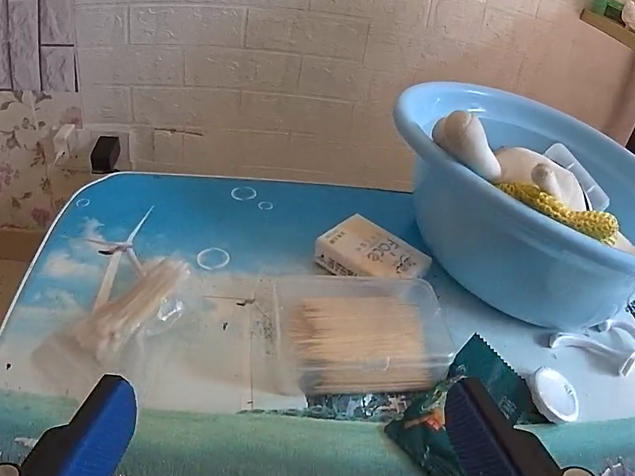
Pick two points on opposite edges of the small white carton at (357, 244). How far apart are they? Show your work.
True span ≈ 6.7 cm
Edge pixels: (315, 242), (416, 249)
Span in the image = √((416 - 315)² + (249 - 242)²) = 101 px
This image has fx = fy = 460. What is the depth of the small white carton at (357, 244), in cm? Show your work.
Depth = focal length · true span / span in the image = 460 · 6.7 / 101 = 30.5 cm
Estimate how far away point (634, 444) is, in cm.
20.9
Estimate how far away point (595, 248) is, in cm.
19.0
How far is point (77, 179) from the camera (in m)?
0.860
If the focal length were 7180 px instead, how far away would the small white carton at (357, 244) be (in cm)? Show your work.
Depth = focal length · true span / span in the image = 7180 · 6.7 / 101 = 476.3 cm
